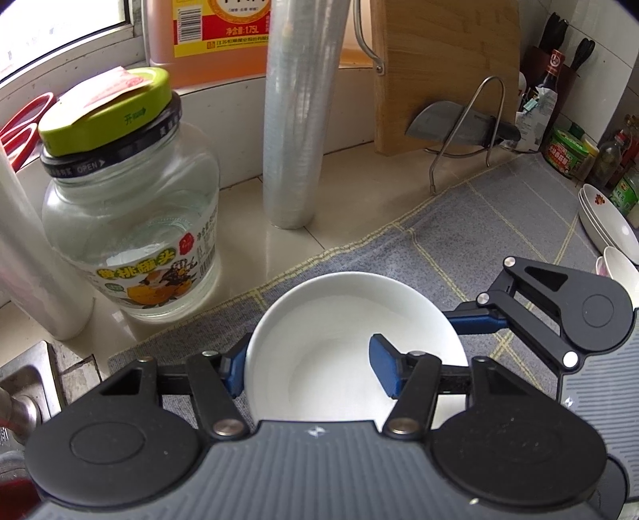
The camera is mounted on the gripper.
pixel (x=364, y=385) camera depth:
15.2 cm
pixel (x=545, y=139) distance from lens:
49.0 cm
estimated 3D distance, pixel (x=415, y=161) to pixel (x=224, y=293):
28.6 cm
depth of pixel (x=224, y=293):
21.3 cm
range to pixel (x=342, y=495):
3.9 cm
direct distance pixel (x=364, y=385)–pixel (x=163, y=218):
13.5 cm
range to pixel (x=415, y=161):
35.1 cm
